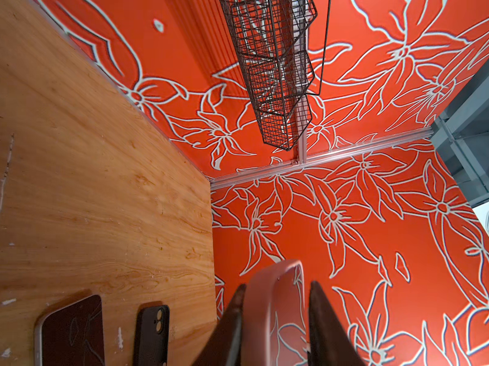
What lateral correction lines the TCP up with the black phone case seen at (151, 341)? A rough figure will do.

left by 0.22 metres

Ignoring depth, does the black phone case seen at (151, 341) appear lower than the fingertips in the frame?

yes

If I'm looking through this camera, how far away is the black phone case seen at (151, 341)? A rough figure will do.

0.36 metres

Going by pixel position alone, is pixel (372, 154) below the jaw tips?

no

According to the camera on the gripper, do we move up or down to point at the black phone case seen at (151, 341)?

down

